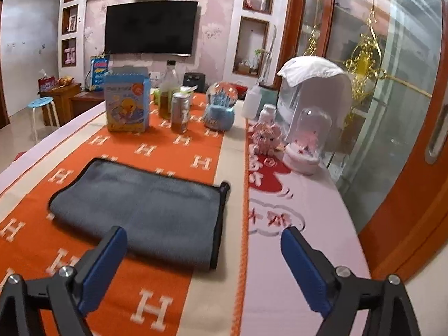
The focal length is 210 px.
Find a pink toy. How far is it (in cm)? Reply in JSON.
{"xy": [266, 137], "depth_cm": 55.6}
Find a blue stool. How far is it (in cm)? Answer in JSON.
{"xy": [45, 101], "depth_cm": 169.6}
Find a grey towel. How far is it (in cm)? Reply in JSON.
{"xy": [169, 217], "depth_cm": 33.5}
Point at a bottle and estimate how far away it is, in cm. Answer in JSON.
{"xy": [169, 86], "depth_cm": 63.8}
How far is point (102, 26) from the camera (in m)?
1.89
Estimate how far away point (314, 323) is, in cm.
20.5
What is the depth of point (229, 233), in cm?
33.7
